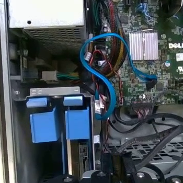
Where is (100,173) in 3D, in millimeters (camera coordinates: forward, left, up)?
(108, -5, -43)

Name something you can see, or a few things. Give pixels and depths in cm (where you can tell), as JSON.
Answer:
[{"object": "disk", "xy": [82, 159], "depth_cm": 18.9}, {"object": "blue wire", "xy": [111, 91]}]

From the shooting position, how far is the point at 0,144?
1.099 feet

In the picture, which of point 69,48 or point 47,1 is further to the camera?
point 69,48

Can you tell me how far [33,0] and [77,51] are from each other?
0.117 m

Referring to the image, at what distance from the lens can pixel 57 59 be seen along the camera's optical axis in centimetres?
31.5

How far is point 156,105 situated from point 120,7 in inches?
6.45

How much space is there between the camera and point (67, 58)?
31.6 cm

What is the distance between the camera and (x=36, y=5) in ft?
0.573

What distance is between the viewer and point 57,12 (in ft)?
0.575

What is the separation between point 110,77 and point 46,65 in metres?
0.083

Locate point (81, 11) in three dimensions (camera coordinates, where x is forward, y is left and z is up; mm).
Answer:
(176, 8, 67)

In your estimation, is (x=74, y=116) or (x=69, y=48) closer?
(x=74, y=116)

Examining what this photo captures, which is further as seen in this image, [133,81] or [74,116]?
[133,81]

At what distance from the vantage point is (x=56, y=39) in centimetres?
21.7

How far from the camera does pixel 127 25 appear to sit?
0.319m

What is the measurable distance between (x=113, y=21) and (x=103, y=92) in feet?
0.292

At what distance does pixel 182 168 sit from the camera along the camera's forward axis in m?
0.245
